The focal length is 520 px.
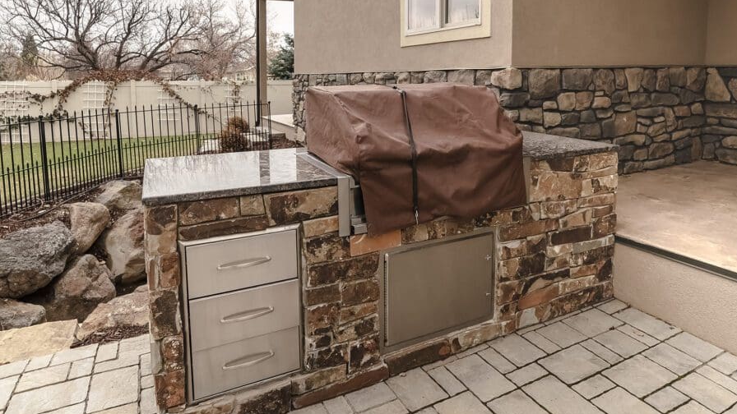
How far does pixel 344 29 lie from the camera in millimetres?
7907

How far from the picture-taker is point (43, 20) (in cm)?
1963

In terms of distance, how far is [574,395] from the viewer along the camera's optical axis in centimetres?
262

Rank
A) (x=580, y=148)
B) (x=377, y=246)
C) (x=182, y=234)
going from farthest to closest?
1. (x=580, y=148)
2. (x=377, y=246)
3. (x=182, y=234)

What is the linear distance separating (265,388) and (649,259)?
2590 mm

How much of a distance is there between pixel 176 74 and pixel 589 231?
21378mm

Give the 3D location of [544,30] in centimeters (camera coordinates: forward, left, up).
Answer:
(470, -158, 159)

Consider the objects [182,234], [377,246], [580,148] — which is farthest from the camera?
[580,148]

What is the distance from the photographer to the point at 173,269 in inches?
87.1

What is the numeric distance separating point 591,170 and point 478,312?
4.07 feet

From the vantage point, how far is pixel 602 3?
16.6ft

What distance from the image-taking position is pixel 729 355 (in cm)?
296

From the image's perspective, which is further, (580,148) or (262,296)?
(580,148)

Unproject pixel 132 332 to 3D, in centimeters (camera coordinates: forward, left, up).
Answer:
(382, 177, -94)

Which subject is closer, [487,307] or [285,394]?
[285,394]

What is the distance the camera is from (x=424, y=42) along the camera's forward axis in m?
5.70

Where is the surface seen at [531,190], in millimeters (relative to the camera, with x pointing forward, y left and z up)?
(3171, -989, 97)

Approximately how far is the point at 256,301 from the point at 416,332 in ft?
3.16

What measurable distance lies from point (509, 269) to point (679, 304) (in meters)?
1.08

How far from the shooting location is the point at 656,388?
267 centimetres

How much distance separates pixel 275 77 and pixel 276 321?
17300mm

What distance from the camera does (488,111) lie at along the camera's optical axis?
2989 mm

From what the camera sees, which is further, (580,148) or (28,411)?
(580,148)
